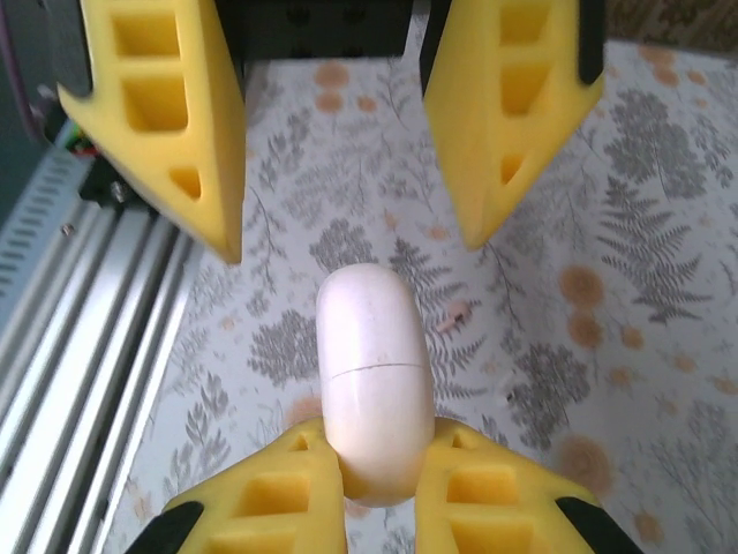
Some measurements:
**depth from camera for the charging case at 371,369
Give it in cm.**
7.6 centimeters

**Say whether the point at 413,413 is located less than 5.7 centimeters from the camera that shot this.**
no

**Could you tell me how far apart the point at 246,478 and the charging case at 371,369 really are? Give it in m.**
0.026 meters

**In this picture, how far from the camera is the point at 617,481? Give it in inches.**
12.4 inches

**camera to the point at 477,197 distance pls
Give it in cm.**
9.1 centimeters

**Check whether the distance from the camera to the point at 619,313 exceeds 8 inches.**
yes

